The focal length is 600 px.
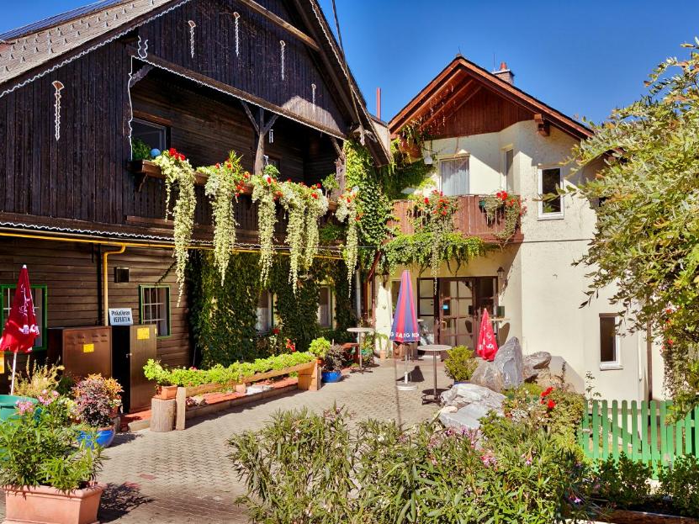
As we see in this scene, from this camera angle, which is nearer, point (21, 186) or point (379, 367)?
point (21, 186)

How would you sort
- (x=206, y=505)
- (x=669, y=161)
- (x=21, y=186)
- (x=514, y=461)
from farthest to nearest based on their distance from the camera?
(x=21, y=186) > (x=206, y=505) > (x=514, y=461) > (x=669, y=161)

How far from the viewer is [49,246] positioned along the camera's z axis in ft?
38.4

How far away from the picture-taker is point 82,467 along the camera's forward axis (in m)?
6.52

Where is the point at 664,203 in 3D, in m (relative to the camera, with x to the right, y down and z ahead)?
(1.91, -0.36, 3.56)

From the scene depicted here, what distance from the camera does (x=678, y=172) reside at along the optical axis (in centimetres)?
382

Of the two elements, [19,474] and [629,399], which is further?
[629,399]

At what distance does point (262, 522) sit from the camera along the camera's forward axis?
542 centimetres

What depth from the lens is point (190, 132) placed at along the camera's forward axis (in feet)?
49.6

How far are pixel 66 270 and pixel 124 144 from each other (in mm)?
2716

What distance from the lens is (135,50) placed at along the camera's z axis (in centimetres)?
1211

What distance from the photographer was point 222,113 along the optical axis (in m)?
16.1

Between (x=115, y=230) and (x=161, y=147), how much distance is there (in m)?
3.50

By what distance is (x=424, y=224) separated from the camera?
1964 centimetres

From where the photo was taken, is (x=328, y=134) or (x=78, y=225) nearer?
(x=78, y=225)

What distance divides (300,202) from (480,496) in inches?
467

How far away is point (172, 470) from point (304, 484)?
432 centimetres

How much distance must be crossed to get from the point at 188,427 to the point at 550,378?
32.2 ft

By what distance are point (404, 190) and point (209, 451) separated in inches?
515

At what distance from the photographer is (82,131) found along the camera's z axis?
11.2 meters

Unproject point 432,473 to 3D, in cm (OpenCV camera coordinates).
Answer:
(69, 173, 491)

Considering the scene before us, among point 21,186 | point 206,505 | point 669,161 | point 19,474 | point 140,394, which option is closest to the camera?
point 669,161

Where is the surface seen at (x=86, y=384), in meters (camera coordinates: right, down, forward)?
(-4.36, 2.04, 10.20)
